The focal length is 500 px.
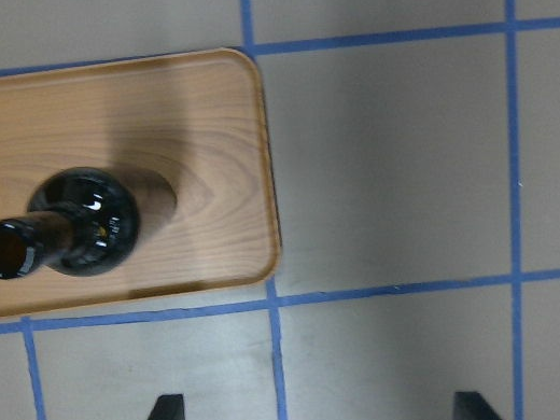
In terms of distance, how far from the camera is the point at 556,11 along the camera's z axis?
0.47 m

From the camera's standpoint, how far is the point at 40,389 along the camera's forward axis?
1.620 feet

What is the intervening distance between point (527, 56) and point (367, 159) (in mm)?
176

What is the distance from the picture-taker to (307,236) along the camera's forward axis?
1.585 ft

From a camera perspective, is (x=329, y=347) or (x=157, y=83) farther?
(x=329, y=347)

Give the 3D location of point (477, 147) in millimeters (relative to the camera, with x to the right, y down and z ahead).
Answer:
(189, -60, 478)

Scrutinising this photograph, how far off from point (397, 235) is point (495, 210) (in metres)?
0.10

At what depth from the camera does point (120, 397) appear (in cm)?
49.6

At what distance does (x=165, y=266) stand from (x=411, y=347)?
25.8 centimetres

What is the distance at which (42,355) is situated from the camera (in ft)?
1.61

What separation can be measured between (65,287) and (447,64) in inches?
16.59

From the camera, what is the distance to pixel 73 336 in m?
0.49

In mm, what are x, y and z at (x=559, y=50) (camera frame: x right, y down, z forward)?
(261, -150, 470)

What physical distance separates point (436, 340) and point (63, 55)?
45.1 centimetres

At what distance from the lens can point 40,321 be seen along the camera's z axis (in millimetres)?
486

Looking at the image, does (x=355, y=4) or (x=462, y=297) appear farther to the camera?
(x=462, y=297)

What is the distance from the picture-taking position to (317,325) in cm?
49.3

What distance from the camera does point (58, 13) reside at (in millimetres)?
457

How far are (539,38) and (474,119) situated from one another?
94 millimetres

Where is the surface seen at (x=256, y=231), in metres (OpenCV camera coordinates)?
(-0.022, 0.020, 0.478)

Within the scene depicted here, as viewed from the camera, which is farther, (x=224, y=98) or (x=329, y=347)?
(x=329, y=347)
